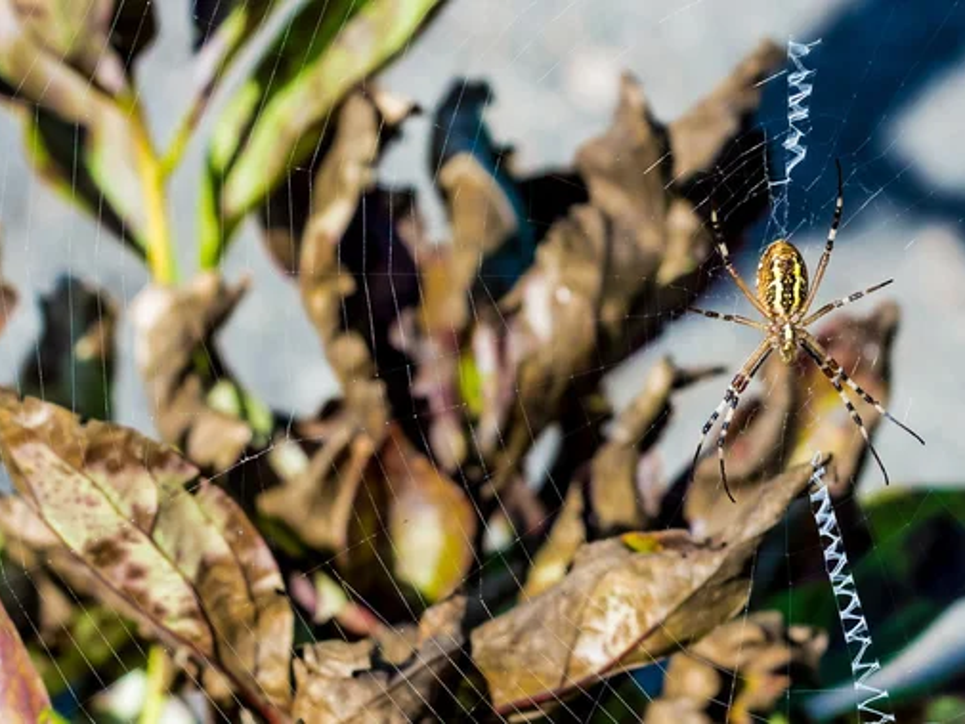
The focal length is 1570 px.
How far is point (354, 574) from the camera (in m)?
0.199
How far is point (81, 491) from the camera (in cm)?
18.8
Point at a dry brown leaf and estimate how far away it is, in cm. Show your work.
Location: (599, 272)
Edge pixels: (465, 470), (767, 46)
Size in the image = √((767 − 465)² + (470 − 46)²) = 521 px
Physical size ≈ 6.9 cm
Distance from the camera = focal length × physical size / size in the image = 1570 × 6.9 / 521 = 20.8 cm
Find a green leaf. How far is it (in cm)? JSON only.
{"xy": [914, 564], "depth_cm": 22.0}
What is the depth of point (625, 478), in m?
0.210
